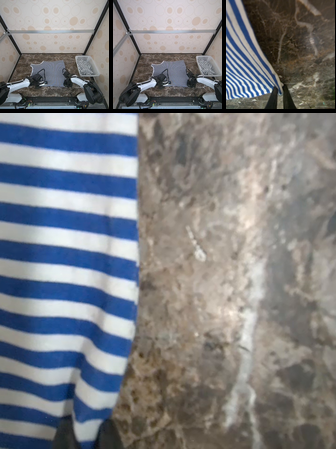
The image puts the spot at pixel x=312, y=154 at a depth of 88 mm.
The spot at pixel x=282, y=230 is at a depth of 92 mm.
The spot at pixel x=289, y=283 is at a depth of 96 mm.
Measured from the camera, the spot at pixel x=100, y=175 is 77 mm away.
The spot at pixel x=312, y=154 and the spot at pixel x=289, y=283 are 31 mm apart.
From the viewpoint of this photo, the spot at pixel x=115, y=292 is 84 mm away.
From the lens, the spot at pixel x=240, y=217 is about 89 mm away.
